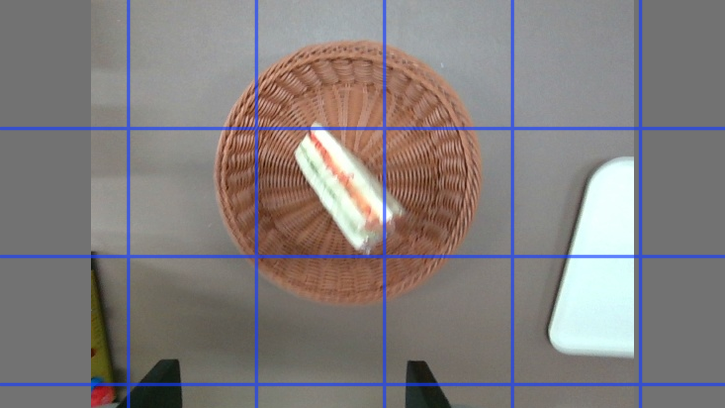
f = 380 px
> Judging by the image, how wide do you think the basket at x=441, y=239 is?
About 289 millimeters across.
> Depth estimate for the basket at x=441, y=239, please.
450 millimeters.
